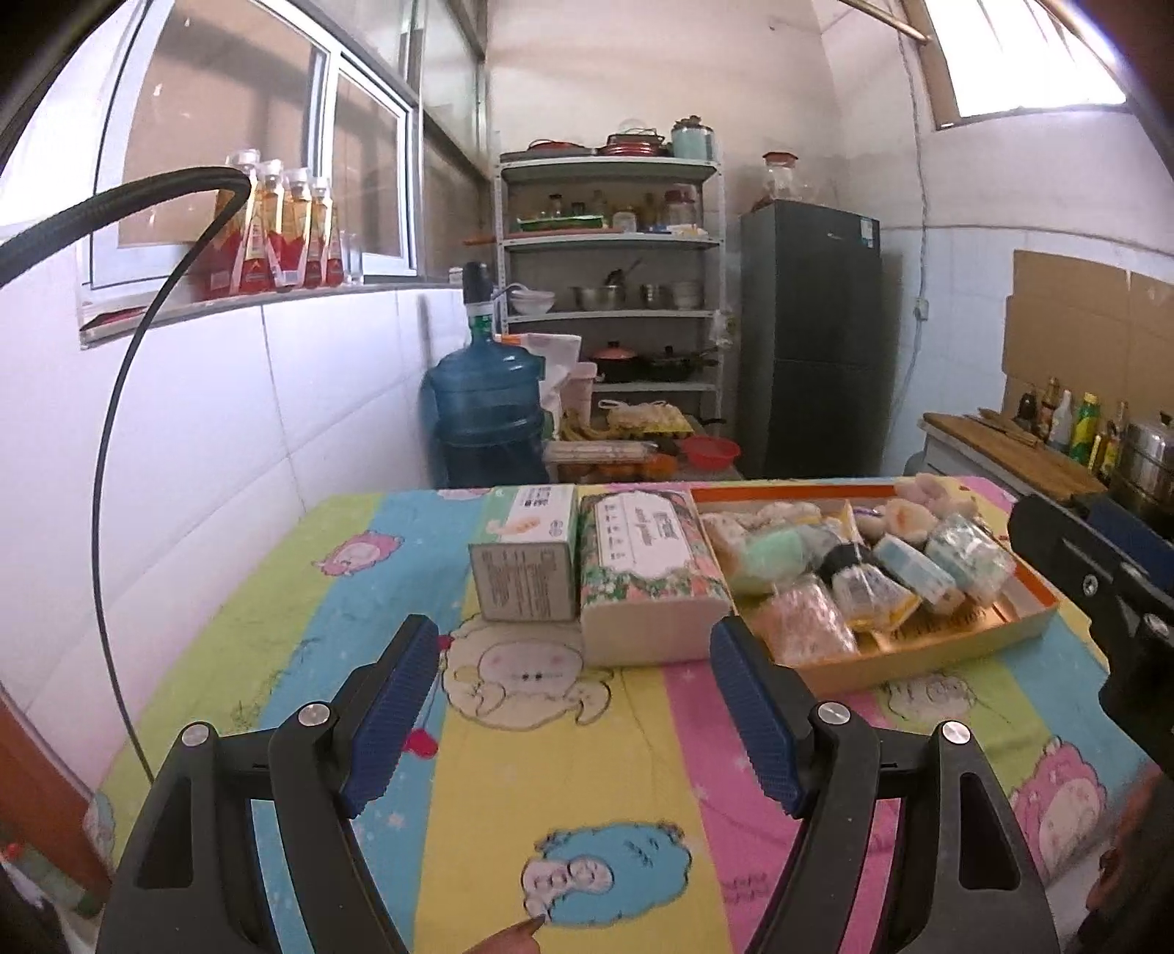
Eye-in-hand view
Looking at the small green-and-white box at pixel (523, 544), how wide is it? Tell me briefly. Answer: 6.8 centimeters
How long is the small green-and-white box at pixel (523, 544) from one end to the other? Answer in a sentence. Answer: I'd put the small green-and-white box at pixel (523, 544) at 10.1 centimeters.
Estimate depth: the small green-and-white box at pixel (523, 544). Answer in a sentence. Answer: The depth is 28.0 centimeters.
